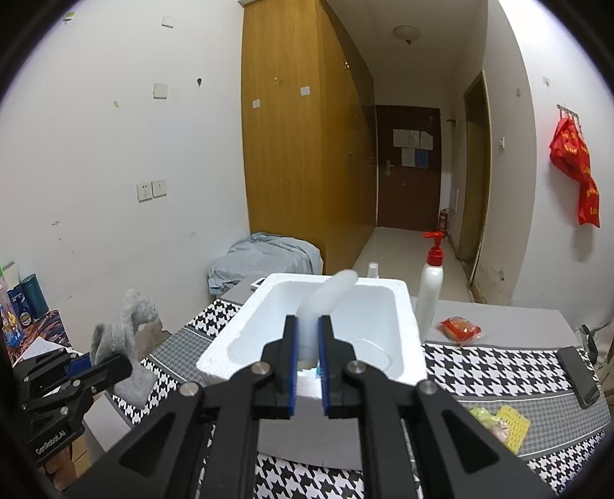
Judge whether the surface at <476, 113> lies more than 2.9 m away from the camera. no
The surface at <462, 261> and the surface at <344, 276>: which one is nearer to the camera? surface at <344, 276>
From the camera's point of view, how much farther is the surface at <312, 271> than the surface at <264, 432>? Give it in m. 1.30
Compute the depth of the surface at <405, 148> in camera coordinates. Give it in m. 3.19
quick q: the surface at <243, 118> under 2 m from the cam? yes
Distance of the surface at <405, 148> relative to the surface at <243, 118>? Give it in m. 2.80
